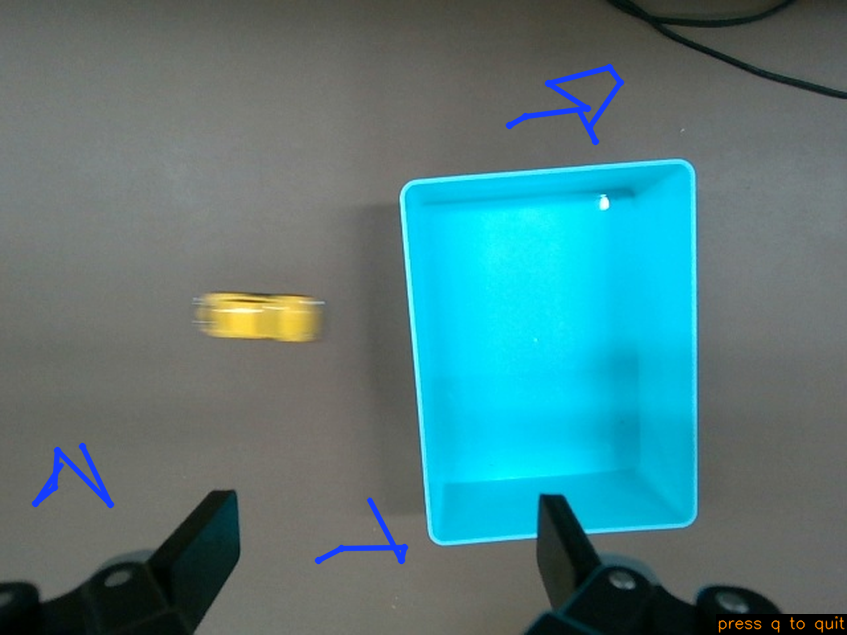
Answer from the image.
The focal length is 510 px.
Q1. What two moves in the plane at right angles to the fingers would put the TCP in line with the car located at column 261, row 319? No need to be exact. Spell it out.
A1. Left by six inches; up by one inch.

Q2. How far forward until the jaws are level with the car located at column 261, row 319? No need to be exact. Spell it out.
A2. Fourteen inches.

